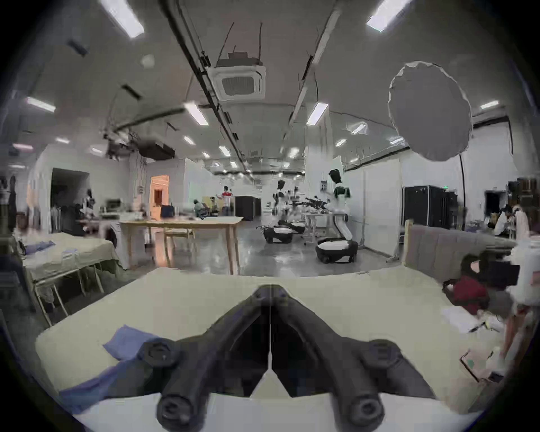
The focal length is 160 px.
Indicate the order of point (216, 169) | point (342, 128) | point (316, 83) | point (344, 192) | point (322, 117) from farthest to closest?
point (216, 169) → point (342, 128) → point (322, 117) → point (316, 83) → point (344, 192)

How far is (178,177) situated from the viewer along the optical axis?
6.147 meters

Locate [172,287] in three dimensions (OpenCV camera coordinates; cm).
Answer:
(-58.4, 42.6, 78.0)

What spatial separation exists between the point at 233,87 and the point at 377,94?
4.979m

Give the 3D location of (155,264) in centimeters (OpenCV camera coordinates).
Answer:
(-189.4, 79.2, 211.1)

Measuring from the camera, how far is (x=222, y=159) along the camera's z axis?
27.148 ft

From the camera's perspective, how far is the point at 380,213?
2581 millimetres

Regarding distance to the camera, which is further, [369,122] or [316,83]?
[369,122]

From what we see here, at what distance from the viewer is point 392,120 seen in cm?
101.6

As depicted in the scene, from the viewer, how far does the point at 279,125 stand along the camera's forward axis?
6.984 metres

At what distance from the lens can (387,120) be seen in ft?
16.717

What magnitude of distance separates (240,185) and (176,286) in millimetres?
7961

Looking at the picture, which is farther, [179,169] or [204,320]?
[179,169]

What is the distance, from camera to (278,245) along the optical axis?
3.664 meters

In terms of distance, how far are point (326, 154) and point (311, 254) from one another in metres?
4.401

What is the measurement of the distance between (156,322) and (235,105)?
715.6 cm

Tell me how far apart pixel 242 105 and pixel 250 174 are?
370.3cm

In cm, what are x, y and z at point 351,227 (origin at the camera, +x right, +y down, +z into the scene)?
(195.4, 26.9, 349.9)

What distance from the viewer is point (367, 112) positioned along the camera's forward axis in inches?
196.76

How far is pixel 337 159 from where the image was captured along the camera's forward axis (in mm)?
3482

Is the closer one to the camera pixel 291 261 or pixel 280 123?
pixel 291 261

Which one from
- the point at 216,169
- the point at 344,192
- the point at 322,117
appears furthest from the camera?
the point at 216,169

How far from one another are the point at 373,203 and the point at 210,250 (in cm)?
354.6
